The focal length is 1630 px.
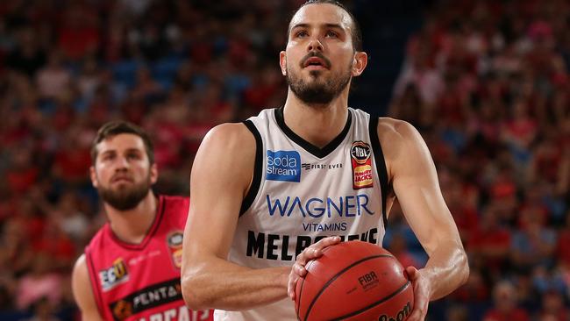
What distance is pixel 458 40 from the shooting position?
74.8ft

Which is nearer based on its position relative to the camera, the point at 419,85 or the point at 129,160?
the point at 129,160

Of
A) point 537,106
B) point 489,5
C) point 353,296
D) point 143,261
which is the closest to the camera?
point 353,296

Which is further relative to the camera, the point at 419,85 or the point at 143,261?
the point at 419,85

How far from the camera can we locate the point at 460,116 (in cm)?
2094

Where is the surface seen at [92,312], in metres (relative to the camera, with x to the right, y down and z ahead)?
(-1.09, 0.86, 9.24)

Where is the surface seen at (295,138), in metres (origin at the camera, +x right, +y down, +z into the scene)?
(0.05, -0.10, 7.09)

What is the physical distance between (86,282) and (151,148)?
1.07 m

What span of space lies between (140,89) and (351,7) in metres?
4.45

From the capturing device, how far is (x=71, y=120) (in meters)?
22.7

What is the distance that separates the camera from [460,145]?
66.2ft

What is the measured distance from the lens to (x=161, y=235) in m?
9.62

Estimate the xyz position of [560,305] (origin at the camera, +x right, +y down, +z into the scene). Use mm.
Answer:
(2601, 1369, 15336)

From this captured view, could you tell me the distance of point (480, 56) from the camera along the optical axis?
2230 cm

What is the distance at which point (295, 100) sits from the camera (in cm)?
710

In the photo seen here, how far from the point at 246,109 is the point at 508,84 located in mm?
3760

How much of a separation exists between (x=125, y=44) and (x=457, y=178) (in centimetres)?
855

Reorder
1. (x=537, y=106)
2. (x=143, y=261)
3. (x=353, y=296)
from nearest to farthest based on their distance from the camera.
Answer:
(x=353, y=296) < (x=143, y=261) < (x=537, y=106)

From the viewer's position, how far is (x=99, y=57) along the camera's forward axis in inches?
1023

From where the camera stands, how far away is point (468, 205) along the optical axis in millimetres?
18156

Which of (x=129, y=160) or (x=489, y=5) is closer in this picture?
(x=129, y=160)

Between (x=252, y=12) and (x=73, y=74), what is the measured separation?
3363 millimetres

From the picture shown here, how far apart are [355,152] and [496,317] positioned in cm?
881
